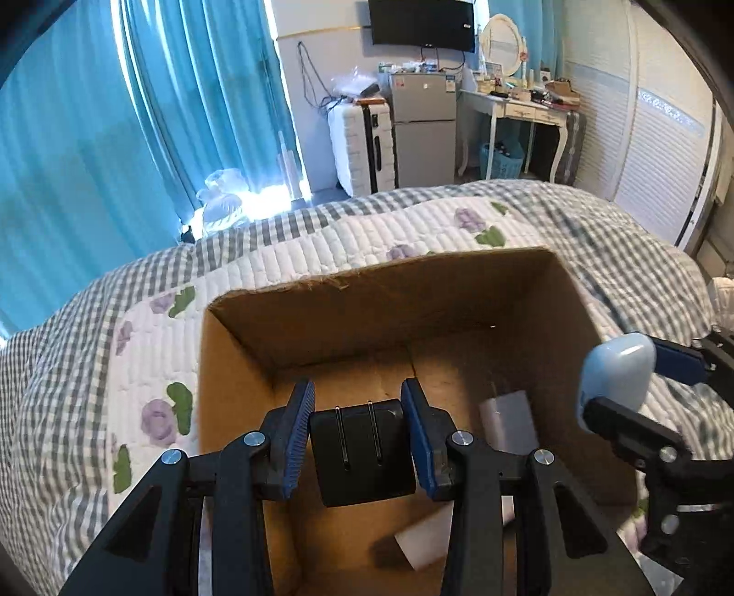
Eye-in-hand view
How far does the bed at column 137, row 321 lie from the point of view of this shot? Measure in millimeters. 254 mm
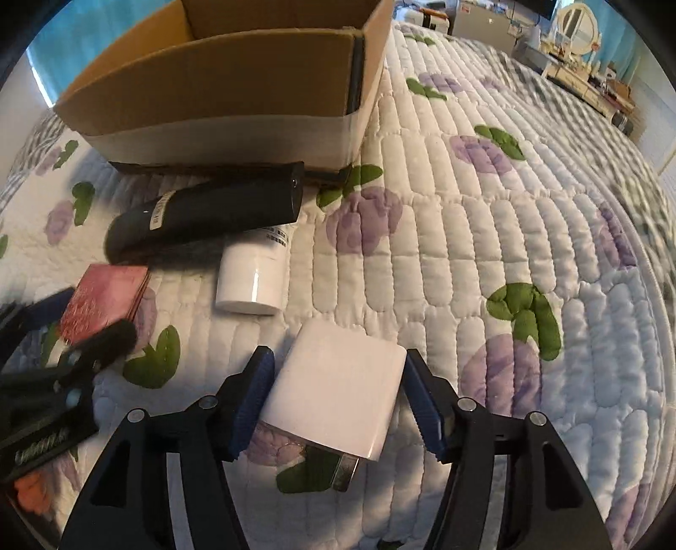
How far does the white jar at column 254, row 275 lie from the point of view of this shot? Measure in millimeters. 120 mm
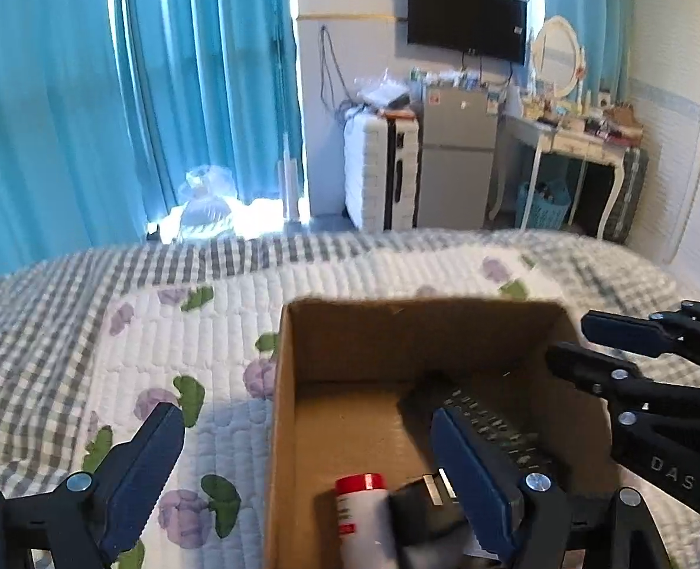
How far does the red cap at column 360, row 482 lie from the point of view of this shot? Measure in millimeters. 216 mm
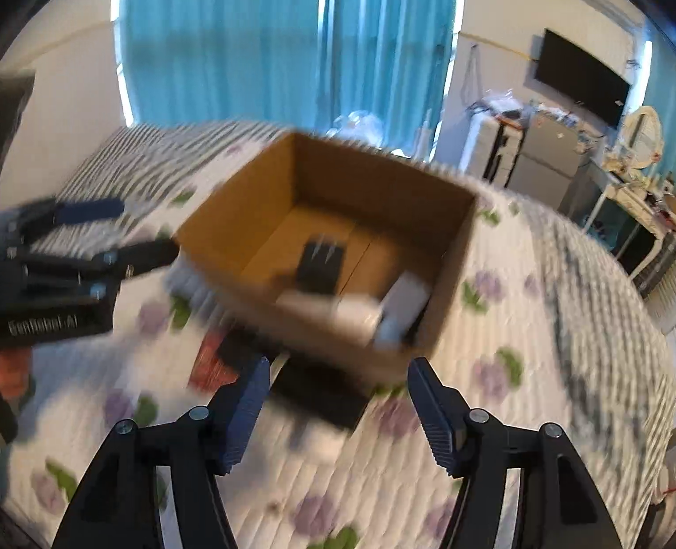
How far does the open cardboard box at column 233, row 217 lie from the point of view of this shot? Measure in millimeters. 257 mm
